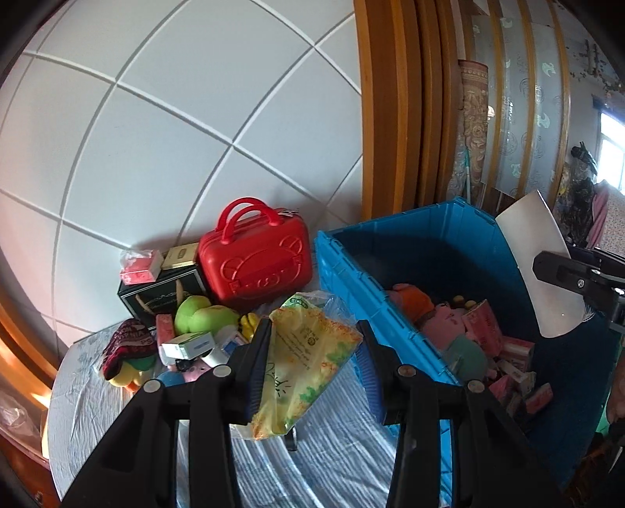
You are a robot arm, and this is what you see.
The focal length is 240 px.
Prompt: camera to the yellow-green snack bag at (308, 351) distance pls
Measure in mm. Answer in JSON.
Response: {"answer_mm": 106}

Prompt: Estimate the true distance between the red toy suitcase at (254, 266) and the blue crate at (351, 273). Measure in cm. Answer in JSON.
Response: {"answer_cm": 33.2}

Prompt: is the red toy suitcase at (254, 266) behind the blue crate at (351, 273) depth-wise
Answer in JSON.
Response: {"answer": true}

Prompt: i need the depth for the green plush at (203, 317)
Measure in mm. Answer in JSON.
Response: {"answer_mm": 538}

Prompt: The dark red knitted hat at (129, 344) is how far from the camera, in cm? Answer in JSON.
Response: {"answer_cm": 46.3}

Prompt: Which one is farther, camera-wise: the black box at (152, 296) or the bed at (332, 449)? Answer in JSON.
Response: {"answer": "black box"}

